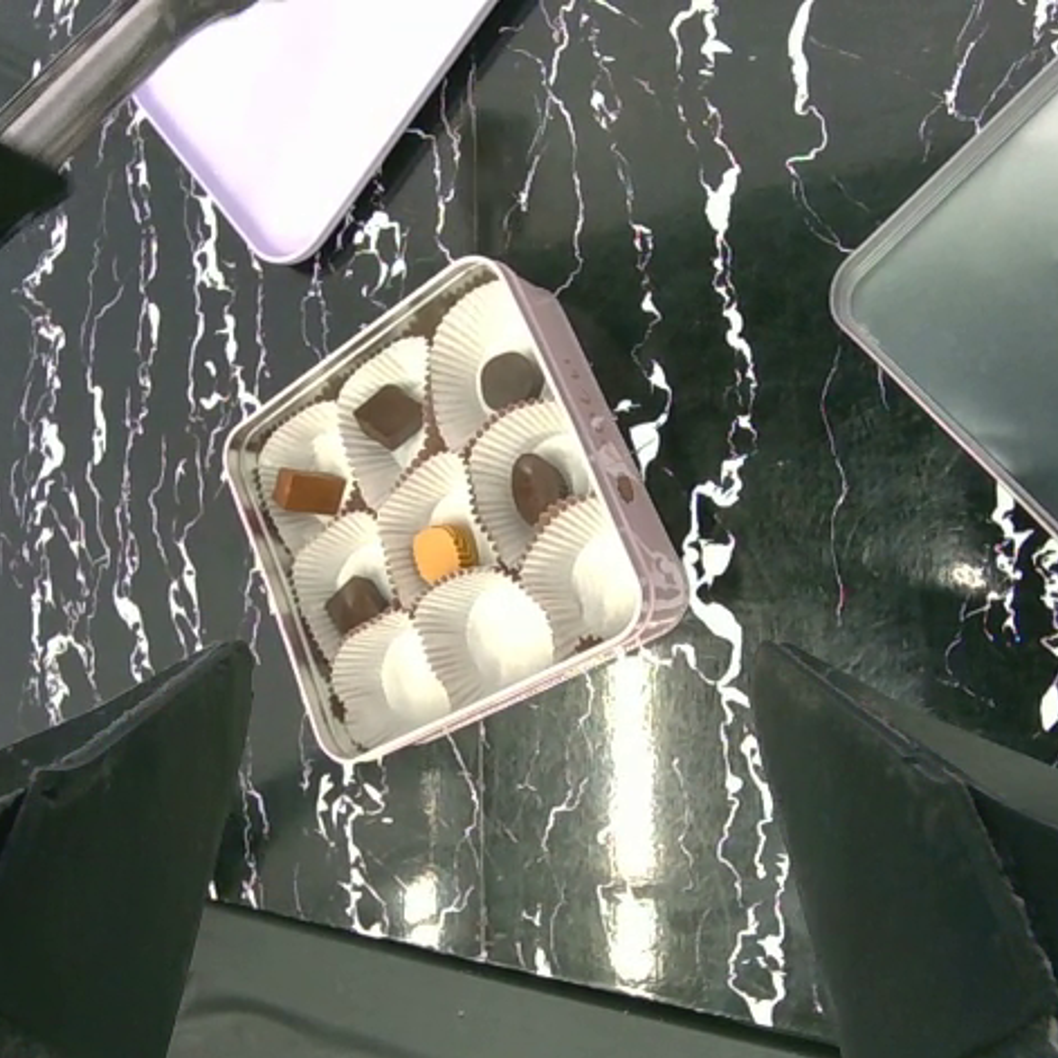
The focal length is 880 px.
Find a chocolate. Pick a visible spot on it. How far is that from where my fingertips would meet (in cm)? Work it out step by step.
Where the fingertips would meet: pixel (497, 663), depth ≈ 14.9 cm
Chocolate: pixel (391, 416), depth ≈ 44.2 cm
Ahead = object depth - fingertip depth = 44.2 - 14.9 = 29.3 cm
Right of the fingertips ≈ -5.6 cm
Down from the fingertips ≈ -8.6 cm
Distance = √(ahead² + right² + down²) = √(29.3² + (-5.6)² + (-8.6)²) = 31.0 cm
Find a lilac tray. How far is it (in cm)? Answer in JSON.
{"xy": [286, 102], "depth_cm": 50.7}
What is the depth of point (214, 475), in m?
0.54
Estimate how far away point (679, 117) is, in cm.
39.5
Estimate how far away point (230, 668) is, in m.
0.14
